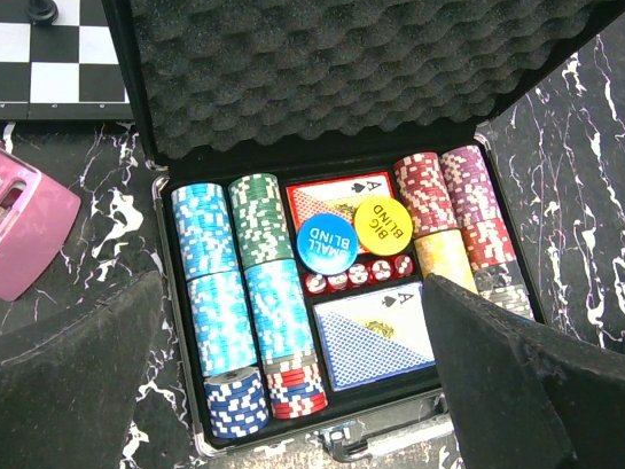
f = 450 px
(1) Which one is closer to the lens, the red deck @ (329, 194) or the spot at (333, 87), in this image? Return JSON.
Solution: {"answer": "spot at (333, 87)"}
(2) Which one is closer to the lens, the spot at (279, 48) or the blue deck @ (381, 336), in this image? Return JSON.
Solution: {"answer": "spot at (279, 48)"}
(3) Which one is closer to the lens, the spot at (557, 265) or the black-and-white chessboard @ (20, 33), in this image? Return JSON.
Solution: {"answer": "black-and-white chessboard @ (20, 33)"}
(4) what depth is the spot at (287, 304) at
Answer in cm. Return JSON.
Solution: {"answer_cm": 32.3}
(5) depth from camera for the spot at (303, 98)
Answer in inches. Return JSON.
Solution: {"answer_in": 12.0}
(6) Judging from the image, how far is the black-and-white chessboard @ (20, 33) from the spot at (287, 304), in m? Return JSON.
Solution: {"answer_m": 0.306}
